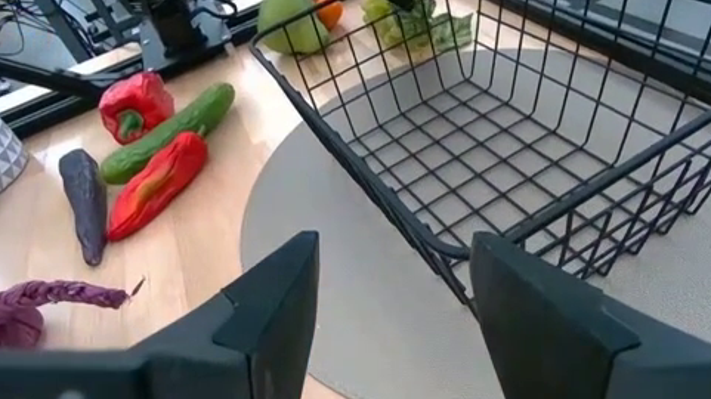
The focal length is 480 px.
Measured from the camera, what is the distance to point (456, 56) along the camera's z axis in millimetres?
495

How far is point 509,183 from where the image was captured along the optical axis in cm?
34.9

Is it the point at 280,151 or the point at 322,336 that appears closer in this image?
the point at 322,336

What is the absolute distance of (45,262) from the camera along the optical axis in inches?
17.00

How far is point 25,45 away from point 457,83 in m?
2.694

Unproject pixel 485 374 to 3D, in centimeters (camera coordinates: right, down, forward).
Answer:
(6.9, 9.3, 25.6)

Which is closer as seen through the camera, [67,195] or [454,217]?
[454,217]

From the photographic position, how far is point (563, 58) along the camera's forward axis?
440 mm

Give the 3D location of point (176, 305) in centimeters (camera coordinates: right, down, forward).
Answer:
(-13.0, 7.7, 35.1)

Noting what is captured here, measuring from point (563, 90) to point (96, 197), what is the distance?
44.0 centimetres

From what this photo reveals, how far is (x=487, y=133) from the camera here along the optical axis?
15.69 inches

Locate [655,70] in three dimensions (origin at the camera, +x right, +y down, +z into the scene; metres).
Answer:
(0.245, -0.106, 0.380)

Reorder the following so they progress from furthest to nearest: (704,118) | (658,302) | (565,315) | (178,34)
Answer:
(178,34) → (658,302) → (704,118) → (565,315)

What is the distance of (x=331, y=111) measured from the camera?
1.453 ft

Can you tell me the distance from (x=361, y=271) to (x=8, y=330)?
9.83 inches

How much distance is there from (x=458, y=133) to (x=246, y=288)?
1.167 ft

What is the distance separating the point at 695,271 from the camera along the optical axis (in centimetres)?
26.2

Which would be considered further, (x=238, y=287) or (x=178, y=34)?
(x=178, y=34)

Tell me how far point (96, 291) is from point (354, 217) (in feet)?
0.592

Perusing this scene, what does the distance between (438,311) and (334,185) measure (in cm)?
14.9

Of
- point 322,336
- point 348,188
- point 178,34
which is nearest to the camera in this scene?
point 322,336

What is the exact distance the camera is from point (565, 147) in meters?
0.362

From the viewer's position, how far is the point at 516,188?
1.130ft
